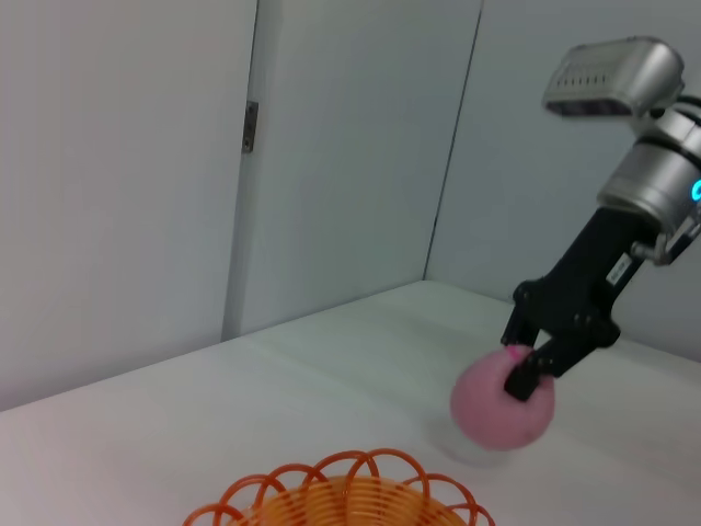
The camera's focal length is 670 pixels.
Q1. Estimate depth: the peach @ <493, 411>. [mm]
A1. Approx. 430 millimeters

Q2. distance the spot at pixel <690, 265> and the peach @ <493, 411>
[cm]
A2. Approx. 47.4 centimeters

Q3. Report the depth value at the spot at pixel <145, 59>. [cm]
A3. Approx. 47.4 centimeters

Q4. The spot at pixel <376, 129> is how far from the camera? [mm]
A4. Approx. 736 millimeters

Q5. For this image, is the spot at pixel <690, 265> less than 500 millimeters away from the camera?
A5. No

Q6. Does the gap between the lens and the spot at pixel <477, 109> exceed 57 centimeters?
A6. Yes

